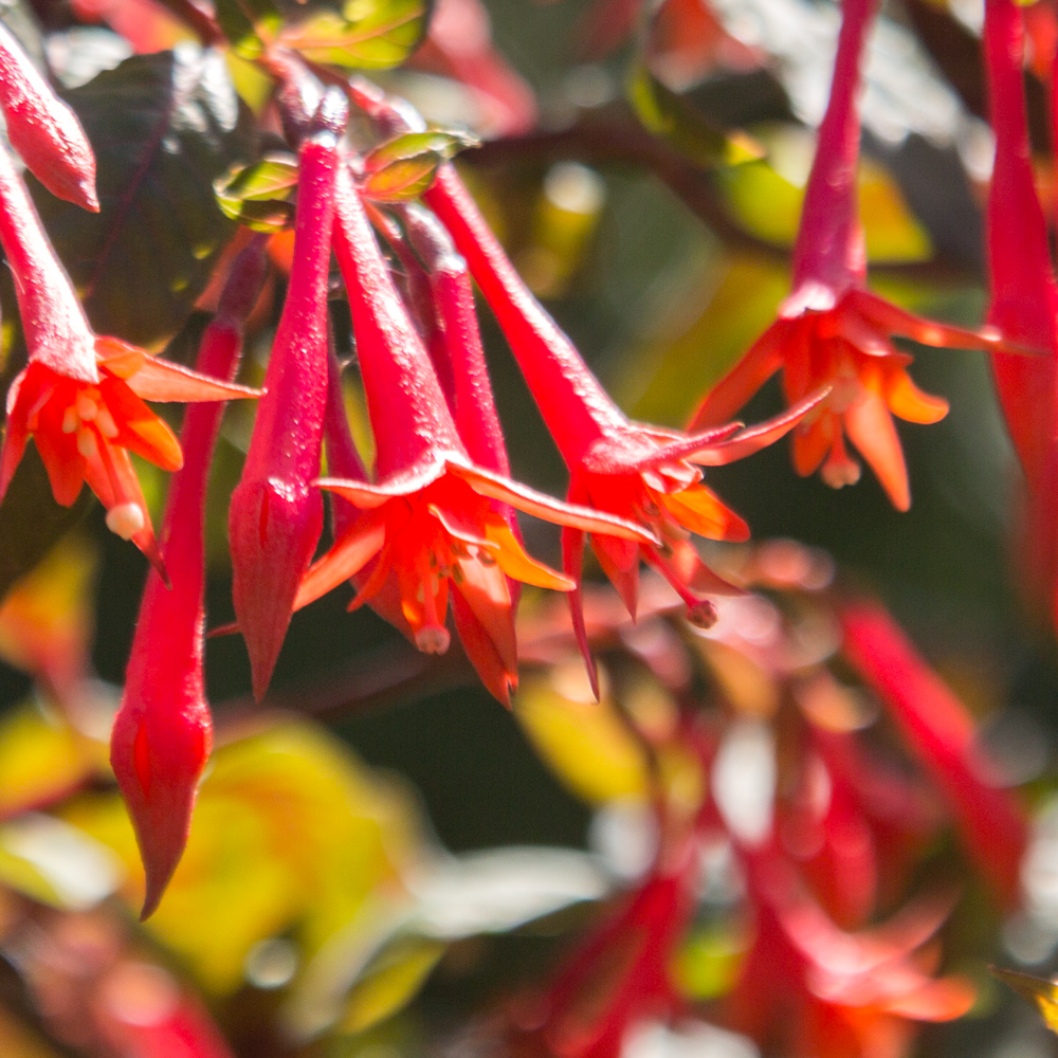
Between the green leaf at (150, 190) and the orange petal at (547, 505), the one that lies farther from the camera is the green leaf.
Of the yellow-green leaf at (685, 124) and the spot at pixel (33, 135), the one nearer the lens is the spot at pixel (33, 135).
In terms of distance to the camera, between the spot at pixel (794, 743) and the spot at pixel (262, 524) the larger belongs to the spot at pixel (794, 743).
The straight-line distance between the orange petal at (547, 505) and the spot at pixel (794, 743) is 14.0 centimeters.
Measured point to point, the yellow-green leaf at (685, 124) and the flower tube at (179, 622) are 8.6 centimeters apart.
